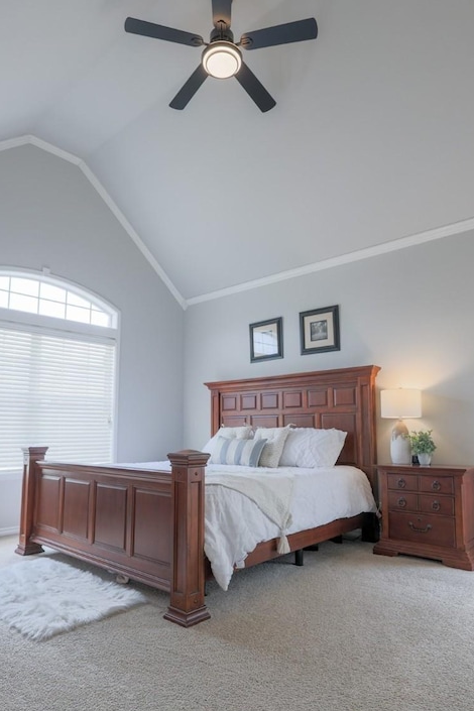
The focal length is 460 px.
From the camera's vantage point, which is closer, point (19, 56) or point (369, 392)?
point (19, 56)

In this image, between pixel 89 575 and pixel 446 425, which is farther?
pixel 446 425

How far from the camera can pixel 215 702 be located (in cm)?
168

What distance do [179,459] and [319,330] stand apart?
303 centimetres

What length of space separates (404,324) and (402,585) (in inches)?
94.8

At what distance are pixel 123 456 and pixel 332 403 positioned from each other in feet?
8.72

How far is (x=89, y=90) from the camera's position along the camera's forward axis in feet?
14.5

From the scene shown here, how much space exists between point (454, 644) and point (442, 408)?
231 centimetres

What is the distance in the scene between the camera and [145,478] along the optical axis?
280cm

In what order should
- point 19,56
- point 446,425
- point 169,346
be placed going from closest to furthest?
point 19,56 → point 446,425 → point 169,346

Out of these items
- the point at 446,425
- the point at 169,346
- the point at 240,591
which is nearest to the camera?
the point at 240,591

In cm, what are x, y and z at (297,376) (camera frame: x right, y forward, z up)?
(66, 503, -25)

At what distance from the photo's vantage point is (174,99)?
3.46m

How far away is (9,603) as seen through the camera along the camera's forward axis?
2.65 m

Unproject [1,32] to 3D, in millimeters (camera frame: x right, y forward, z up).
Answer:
(-1503, 3086, 2049)

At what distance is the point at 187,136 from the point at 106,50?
108cm

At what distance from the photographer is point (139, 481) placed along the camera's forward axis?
9.35 feet

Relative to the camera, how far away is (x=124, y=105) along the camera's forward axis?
4675 mm

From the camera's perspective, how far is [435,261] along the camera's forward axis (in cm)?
435

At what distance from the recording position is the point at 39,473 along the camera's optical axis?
3.84 meters

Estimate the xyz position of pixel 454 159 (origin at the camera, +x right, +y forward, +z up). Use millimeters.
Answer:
(1790, 3891, 1596)

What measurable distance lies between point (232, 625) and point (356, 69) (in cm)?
401

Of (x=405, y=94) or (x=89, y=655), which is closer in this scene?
(x=89, y=655)
